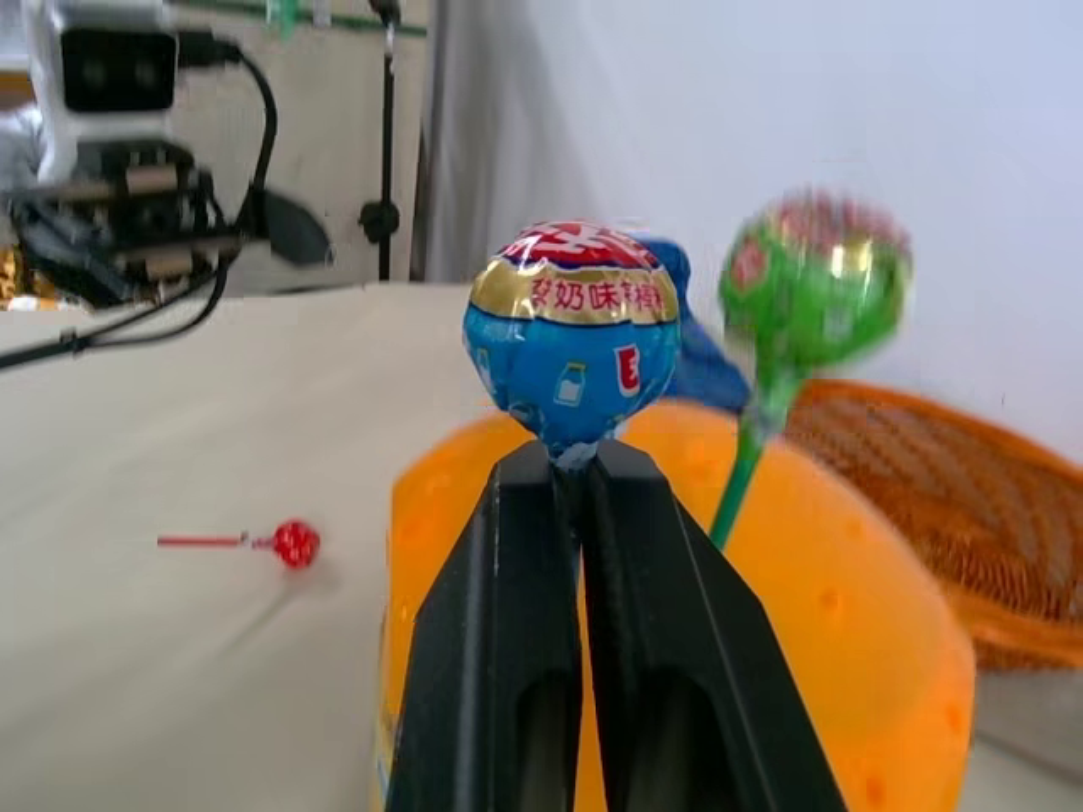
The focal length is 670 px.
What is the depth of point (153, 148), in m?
0.231
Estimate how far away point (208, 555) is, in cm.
34.8
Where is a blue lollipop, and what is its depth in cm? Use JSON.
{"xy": [572, 340], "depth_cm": 8.4}
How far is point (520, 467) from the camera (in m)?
0.088
